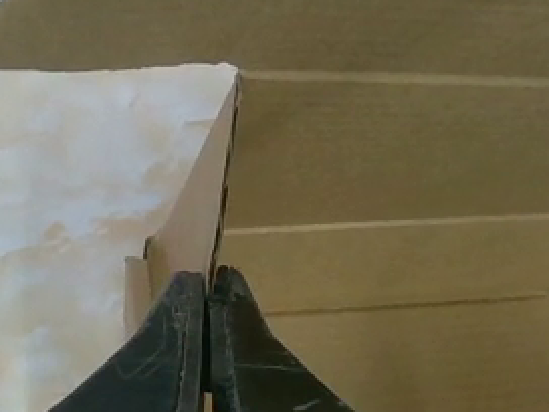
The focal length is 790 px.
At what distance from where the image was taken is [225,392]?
0.293 ft

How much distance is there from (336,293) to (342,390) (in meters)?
0.031

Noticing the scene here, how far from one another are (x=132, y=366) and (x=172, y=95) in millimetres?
179

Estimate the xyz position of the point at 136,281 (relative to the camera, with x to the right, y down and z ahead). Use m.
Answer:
(-0.043, 0.023, 0.241)

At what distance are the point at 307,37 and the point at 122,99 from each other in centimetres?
14.8

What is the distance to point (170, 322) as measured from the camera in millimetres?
114

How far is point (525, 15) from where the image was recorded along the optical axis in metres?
0.123

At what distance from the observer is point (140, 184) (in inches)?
10.02

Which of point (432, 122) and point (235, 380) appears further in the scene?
point (432, 122)

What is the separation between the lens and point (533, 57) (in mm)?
137

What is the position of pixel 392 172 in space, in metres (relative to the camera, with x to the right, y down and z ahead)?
(0.026, -0.008, 0.181)

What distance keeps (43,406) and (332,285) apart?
0.094 metres

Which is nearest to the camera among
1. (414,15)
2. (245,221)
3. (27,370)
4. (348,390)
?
(414,15)

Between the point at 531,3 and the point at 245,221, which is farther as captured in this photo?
the point at 245,221

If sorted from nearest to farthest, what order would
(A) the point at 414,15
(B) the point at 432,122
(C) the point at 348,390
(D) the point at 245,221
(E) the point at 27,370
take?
(A) the point at 414,15, (B) the point at 432,122, (D) the point at 245,221, (E) the point at 27,370, (C) the point at 348,390

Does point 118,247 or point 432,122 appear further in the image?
point 118,247

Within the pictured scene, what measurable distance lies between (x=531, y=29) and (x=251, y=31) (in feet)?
0.147

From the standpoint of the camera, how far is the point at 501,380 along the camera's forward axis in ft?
0.882

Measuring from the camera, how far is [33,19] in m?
0.107

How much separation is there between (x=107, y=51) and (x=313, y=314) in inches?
6.19

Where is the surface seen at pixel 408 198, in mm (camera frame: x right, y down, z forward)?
(33, -2, 199)

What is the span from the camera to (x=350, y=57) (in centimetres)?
13.0

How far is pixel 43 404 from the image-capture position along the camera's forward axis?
0.754 feet
